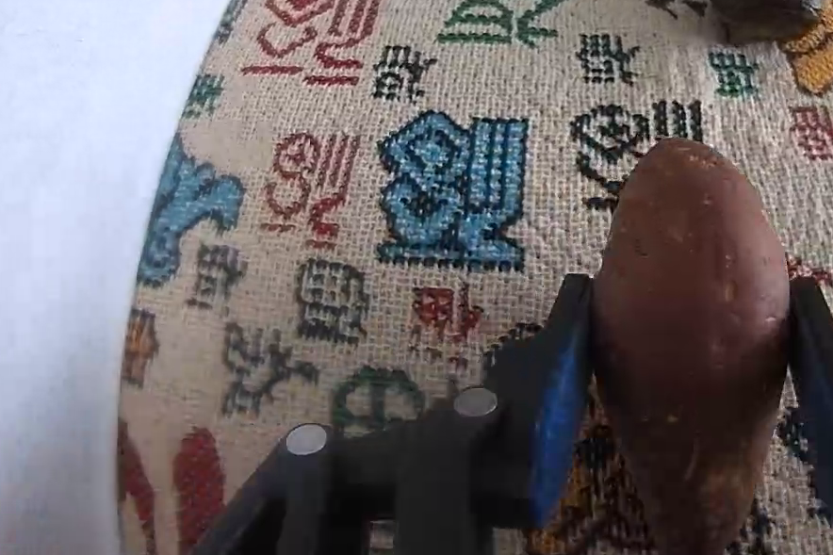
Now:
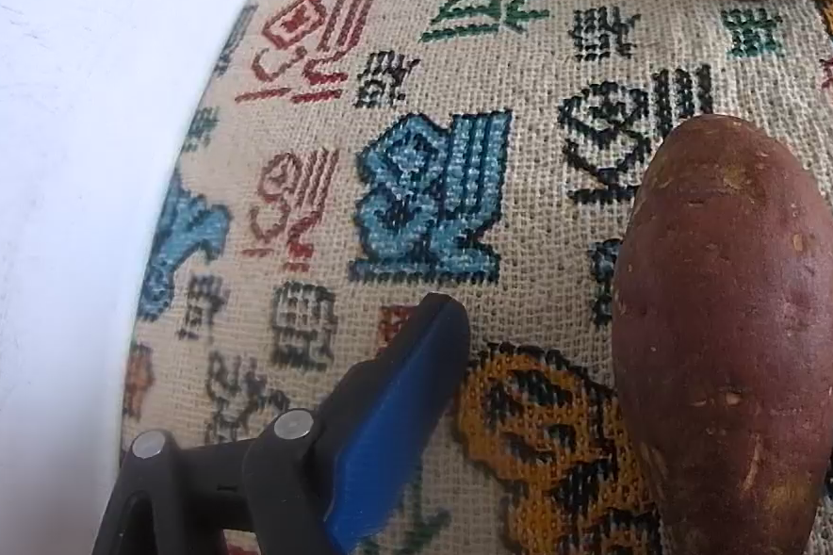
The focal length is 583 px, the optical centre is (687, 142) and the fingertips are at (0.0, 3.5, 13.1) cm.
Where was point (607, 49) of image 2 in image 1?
[611, 74]
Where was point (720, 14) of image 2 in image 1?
[708, 56]
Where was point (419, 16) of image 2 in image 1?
[433, 16]
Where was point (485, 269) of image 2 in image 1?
[511, 260]
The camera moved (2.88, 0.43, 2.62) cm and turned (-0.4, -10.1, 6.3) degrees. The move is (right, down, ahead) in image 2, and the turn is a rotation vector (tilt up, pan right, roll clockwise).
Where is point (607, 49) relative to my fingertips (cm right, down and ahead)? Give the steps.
In image 1: (611, 74)
Lens distortion: small
Corrected for the turn = (611, 74) rotated by (0.4, 10.1, -6.3) degrees = (707, 74)
Shift in x = 707 - 607 = 100 px
Pixels from centre = 707 - 687 = 20 px
Depth = (focal length · move right - pixels from centre · move ahead) / shift = (583 · 2.88 - 20 · 2.62) / 100 = (1679.04 - 52.4) / 100 = 1626.64 / 100 = 16.3 cm
Right of the camera = (x - centre x) · depth / focal length = (607 - 687) · 16.3 / 583 = -2.2 cm
Down from the camera = (y - centre y) · depth / focal length = (49 - 142) · 16.3 / 583 = -2.6 cm
Offset = (right, down, depth) - fingertips = (-2.2, -2.6, 16.3) - (0.0, 3.5, 13.1) = (-2.2, -6.1, 3.2) cm
Between the fingers? no
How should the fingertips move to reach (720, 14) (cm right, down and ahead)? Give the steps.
In image 1: (708, 56)
Lens distortion: small
Corrected for the turn = (708, 56) rotated by (0.4, 10.1, -6.3) degrees = (802, 42)
Shift in x = 802 - 720 = 82 px
Pixels from centre = 802 - 687 = 115 px
Depth = (focal length · move right - pixels from centre · move ahead) / shift = (583 · 2.88 - 115 · 2.62) / 82 = (1679.04 - 301.3) / 82 = 1377.74 / 82 = 16.8 cm
Right of the camera = (x - centre x) · depth / focal length = (720 - 687) · 16.8 / 583 = 1.0 cm
Down from the camera = (y - centre y) · depth / focal length = (14 - 142) · 16.8 / 583 = -3.7 cm
Offset = (right, down, depth) - fingertips = (1.0, -3.7, 16.8) - (0.0, 3.5, 13.1) = (1.0, -7.2, 3.7) cm
Between the fingers? no
